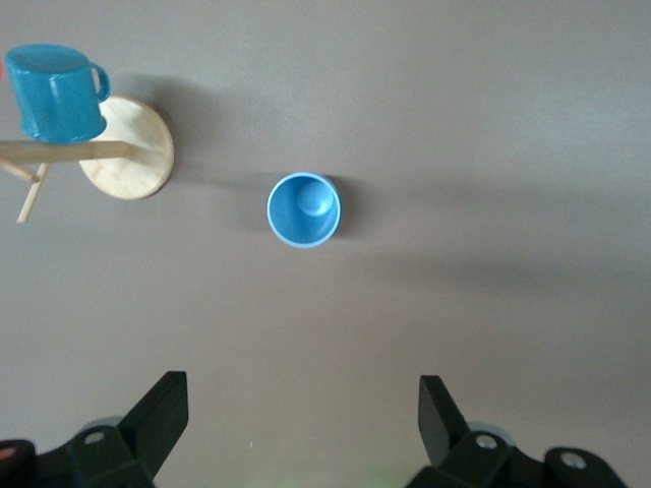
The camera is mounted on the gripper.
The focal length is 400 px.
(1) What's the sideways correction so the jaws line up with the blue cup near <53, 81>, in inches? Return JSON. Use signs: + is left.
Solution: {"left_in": 9.3}
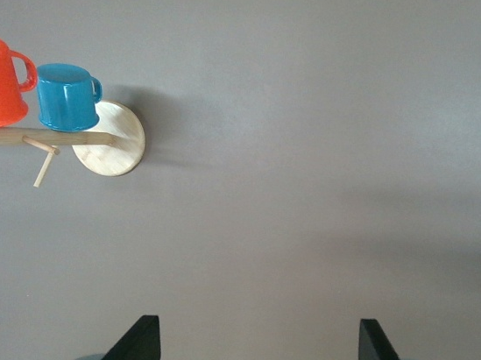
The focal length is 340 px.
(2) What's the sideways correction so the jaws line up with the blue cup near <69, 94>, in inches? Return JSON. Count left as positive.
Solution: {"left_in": 10.6}
